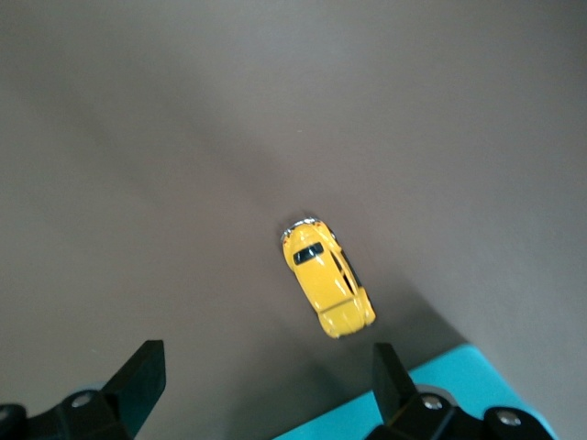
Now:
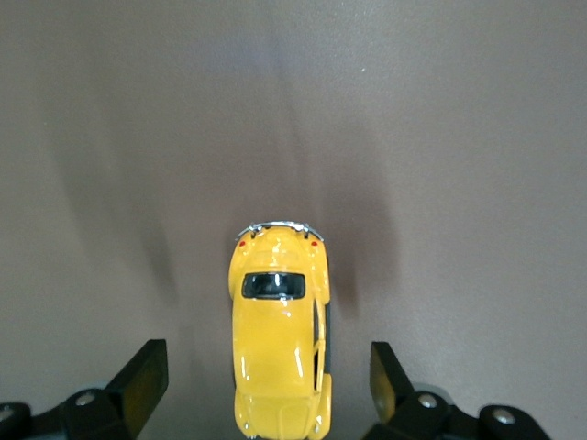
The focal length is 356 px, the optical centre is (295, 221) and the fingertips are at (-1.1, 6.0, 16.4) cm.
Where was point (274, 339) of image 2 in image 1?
[319, 277]
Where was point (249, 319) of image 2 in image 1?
[304, 274]
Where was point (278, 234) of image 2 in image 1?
[299, 229]
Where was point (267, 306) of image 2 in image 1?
[310, 264]
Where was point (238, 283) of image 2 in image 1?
[292, 261]
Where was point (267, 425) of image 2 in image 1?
[341, 325]
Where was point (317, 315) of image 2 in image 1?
[336, 258]
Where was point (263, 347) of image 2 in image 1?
[317, 283]
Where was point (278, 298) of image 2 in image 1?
[314, 258]
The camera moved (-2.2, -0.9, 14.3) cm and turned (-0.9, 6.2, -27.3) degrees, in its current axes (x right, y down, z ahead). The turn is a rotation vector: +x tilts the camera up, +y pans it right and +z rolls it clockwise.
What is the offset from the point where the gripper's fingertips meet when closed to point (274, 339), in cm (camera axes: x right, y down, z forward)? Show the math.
Same point in image 1: (319, 277)
Lens distortion: small
Without the rotation = (319, 277) rotated by (0.9, -6.2, 27.3) degrees = (255, 267)
Disparity in y = 267 - 339 = -72 px
Pixels from centre = 267 - 221 = 46 px
Depth = (focal length * move down - pixels from centre * move ahead) / disparity = (356 * (-0.9) - 46 * 14.3) / (-72) = (-320.4 - 657.8) / (-72) = -978.2 / (-72) = 13.6 cm
Right of the camera = (x - centre x) * depth / focal length = (274 - 295) * 13.6 / 356 = -0.8 cm
Down from the camera = (y - centre y) * depth / focal length = (339 - 221) * 13.6 / 356 = 4.5 cm
From the fingertips = (right, down, depth) - fingertips = (-0.8, 4.5, 13.6) - (-1.1, 6.0, 16.4) = (0.3, -1.5, -2.8) cm
Between the fingers? maybe
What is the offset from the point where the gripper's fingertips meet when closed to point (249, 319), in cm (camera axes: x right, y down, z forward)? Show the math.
Same point in image 1: (304, 274)
Lens distortion: small
Without the rotation = (304, 274) rotated by (0.9, -6.2, 27.3) degrees = (243, 258)
Disparity in y = 258 - 319 = -61 px
Pixels from centre = 258 - 221 = 37 px
Depth = (focal length * move down - pixels from centre * move ahead) / disparity = (356 * (-0.9) - 37 * 14.3) / (-61) = (-320.4 - 529.1) / (-61) = -849.5 / (-61) = 13.9 cm
Right of the camera = (x - centre x) * depth / focal length = (249 - 295) * 13.9 / 356 = -1.8 cm
Down from the camera = (y - centre y) * depth / focal length = (319 - 221) * 13.9 / 356 = 3.8 cm
From the fingertips = (right, down, depth) - fingertips = (-1.8, 3.8, 13.9) - (-1.1, 6.0, 16.4) = (-0.7, -2.2, -2.5) cm
Between the fingers? no
